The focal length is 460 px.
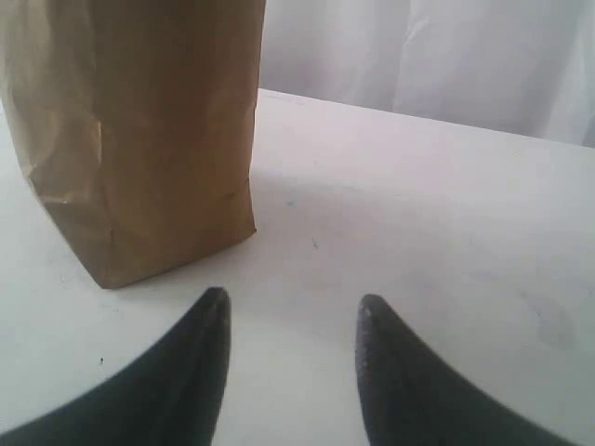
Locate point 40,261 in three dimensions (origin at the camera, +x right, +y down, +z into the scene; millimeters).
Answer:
(-207, 48, 375)

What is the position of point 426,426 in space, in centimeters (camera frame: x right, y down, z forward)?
(1.9, 3.2, 6.7)

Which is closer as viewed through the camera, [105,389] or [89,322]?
[105,389]

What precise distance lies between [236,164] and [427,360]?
28.8 cm

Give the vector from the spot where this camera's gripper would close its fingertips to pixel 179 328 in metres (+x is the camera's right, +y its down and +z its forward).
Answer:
(-0.023, -0.006, -0.026)

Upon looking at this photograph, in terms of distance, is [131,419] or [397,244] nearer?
[131,419]

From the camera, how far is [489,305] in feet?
1.22

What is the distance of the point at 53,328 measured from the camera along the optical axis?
0.32m

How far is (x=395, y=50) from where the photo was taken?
2.419ft

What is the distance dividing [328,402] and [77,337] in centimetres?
17.5

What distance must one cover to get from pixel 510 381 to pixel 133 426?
0.31 metres

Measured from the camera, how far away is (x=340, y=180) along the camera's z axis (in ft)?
1.70

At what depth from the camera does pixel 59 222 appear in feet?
1.14

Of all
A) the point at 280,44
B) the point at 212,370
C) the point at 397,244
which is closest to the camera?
the point at 212,370

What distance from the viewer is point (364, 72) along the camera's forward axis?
0.77 metres

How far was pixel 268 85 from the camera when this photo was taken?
818 mm

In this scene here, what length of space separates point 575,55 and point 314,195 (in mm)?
483

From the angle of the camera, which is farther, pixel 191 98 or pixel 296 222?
pixel 296 222

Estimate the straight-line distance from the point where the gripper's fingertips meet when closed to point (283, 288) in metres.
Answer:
0.25

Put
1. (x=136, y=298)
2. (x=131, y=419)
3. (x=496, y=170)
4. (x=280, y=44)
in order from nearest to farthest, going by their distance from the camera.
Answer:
(x=131, y=419) → (x=136, y=298) → (x=496, y=170) → (x=280, y=44)

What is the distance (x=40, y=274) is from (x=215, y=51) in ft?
0.74

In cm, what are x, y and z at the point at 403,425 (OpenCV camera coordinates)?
(1.8, 3.8, 7.9)

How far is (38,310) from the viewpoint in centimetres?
33.4

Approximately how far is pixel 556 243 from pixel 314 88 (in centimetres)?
47.8

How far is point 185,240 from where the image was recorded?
361 millimetres

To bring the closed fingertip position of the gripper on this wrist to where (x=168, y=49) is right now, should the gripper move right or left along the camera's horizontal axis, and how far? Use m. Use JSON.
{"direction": "left", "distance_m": 0.074}

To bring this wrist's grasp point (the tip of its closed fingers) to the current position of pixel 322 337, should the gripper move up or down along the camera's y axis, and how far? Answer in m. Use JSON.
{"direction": "down", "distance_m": 0.066}
